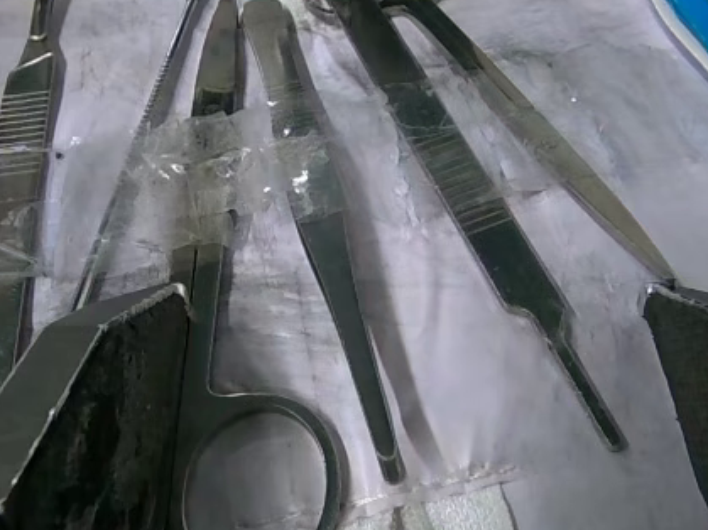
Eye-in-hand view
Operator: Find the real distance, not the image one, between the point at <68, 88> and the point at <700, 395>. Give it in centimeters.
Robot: 12.2 centimeters
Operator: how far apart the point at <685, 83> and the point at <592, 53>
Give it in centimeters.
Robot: 1.9 centimeters
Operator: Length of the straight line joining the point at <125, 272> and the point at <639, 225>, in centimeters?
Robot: 8.2 centimeters
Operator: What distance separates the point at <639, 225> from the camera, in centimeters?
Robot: 10.7 centimeters
